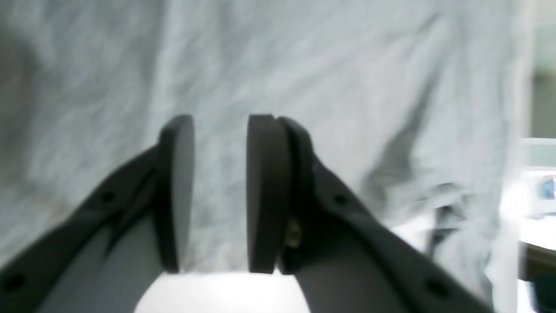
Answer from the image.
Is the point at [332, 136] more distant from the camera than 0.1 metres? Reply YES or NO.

YES

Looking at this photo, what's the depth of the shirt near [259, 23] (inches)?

7.6 inches

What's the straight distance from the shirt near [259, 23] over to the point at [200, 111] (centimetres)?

6.2 centimetres

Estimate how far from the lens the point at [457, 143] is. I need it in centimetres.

37.3 centimetres

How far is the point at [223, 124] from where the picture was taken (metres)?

0.175 metres

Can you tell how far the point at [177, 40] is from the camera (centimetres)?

15.5 centimetres

